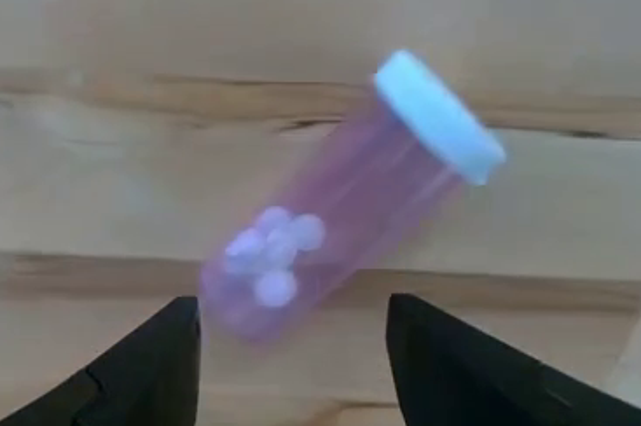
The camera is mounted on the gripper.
Distance from the jaw tips to the white cap at (441, 114) along the approach axis?
Answer:
1.3 cm
Would the hand remain short of the pink bottle at (351, 205) following a 1 cm forward move along its axis?
Answer:
yes
The gripper should point straight at the pink bottle at (351, 205). How far must it move in each in-plane direction?
Answer:
1.3 cm right and 1.4 cm up
To aim at the white cap at (441, 114), where should the TCP go, across and up or down?
Answer:
2.7 cm right and 3.7 cm up
